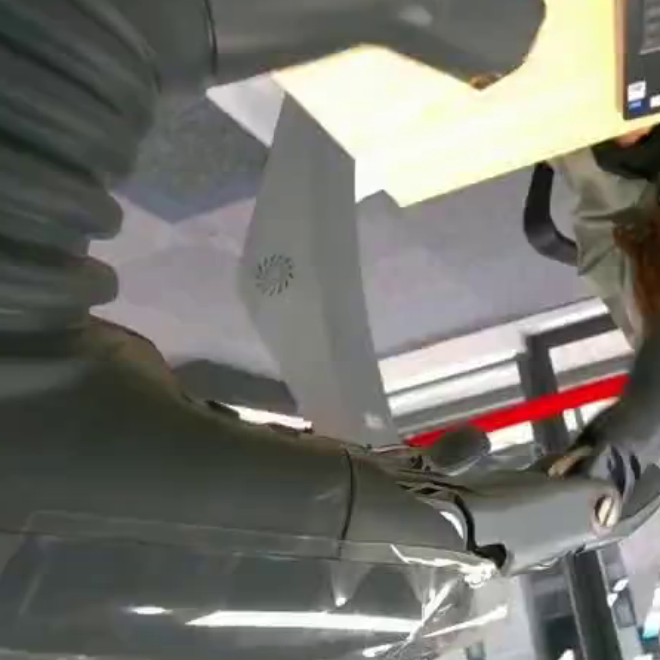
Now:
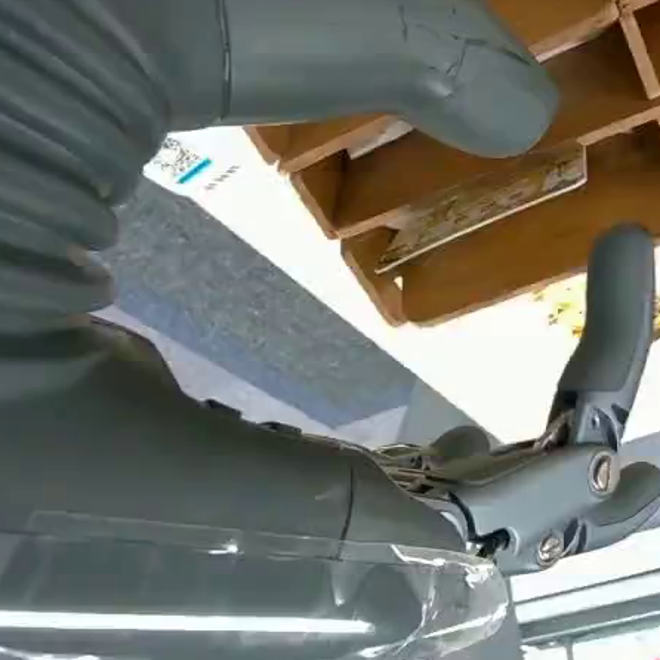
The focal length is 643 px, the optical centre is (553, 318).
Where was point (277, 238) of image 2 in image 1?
out of view
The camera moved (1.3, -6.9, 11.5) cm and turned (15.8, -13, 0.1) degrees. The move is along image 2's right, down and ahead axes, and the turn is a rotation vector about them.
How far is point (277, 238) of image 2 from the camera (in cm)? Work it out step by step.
Same point in image 1: out of view, so can't triangulate
Depth ≈ 35.2 cm
